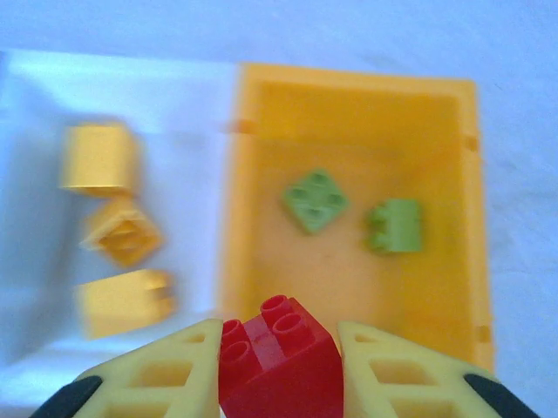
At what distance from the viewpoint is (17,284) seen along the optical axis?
0.621 ft

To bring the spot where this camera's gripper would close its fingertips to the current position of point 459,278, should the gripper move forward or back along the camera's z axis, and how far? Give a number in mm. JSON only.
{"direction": "forward", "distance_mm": 65}

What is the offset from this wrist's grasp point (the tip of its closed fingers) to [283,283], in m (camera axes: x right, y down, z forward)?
(0.004, 0.013, 0.130)

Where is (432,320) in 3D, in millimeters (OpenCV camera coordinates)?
(82, 58, 178)

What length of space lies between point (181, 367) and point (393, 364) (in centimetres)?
4.3

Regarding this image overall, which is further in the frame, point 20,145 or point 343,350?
point 20,145

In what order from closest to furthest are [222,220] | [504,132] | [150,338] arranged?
[222,220] → [150,338] → [504,132]

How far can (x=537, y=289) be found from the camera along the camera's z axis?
9.01 inches

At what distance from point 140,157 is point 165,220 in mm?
49

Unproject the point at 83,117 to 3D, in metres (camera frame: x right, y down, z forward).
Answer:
(-0.121, -0.058, 0.215)

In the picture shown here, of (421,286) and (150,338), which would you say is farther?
(150,338)

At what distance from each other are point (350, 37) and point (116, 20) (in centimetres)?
18.0

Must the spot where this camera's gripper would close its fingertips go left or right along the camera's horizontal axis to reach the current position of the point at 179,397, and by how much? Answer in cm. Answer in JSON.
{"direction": "left", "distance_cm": 1.8}

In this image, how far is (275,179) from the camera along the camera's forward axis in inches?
9.26

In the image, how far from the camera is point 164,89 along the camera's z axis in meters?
0.178

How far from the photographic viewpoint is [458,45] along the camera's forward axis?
0.259 meters

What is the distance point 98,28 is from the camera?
10.18 inches

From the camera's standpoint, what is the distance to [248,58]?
25.5 centimetres

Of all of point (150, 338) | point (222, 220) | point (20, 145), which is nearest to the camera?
point (222, 220)

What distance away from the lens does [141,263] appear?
226mm

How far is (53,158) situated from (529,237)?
1.032 feet

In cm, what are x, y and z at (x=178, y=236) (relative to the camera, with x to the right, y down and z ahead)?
(-6.5, 1.8, 23.0)

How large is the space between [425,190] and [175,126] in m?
0.158

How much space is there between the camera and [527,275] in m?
0.230

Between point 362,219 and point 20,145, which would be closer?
point 20,145

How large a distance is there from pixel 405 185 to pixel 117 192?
0.608 ft

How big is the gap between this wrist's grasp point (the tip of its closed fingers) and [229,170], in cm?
8.8
